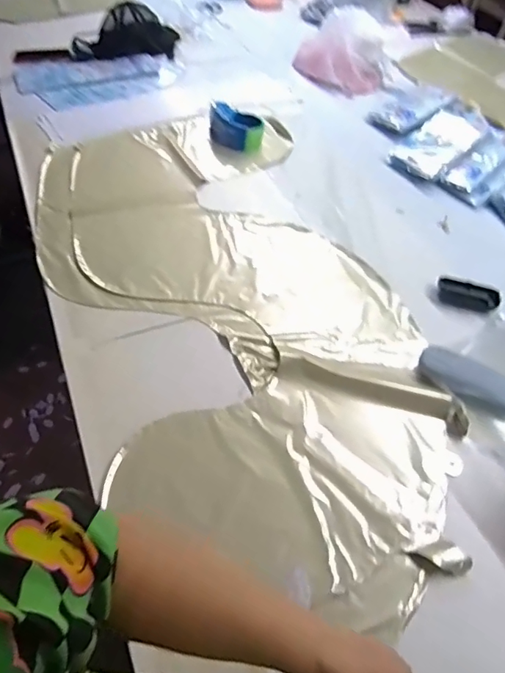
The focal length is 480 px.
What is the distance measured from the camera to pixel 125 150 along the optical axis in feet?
3.739

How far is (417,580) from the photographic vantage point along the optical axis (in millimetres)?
622

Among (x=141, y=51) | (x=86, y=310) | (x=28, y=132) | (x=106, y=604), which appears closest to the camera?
(x=106, y=604)

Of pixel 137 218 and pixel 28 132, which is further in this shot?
pixel 28 132

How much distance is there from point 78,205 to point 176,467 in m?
0.645

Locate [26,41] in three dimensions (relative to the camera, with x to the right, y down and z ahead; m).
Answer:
(-0.768, -0.998, 1.527)

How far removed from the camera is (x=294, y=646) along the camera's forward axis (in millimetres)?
383

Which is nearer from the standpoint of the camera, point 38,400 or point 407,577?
point 407,577

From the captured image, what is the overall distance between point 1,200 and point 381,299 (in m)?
1.599

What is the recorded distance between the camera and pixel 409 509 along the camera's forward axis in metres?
0.674

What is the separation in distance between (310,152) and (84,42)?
914mm

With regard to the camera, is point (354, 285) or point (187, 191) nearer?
point (354, 285)

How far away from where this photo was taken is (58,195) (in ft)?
3.382

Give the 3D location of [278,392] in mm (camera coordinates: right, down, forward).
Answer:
(39, 85, 762)

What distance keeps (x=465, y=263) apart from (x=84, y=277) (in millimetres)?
776

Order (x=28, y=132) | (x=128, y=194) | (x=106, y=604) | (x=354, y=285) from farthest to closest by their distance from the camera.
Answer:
(x=28, y=132) > (x=128, y=194) > (x=354, y=285) > (x=106, y=604)

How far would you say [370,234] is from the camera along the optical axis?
3.432 feet

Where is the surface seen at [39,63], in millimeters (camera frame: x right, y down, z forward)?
(-698, -892, 1481)

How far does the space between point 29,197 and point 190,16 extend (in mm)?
1160

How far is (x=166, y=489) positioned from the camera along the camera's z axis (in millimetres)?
661

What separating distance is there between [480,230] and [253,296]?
585 mm

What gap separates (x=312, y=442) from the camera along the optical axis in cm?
71.8

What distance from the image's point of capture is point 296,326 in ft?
2.842
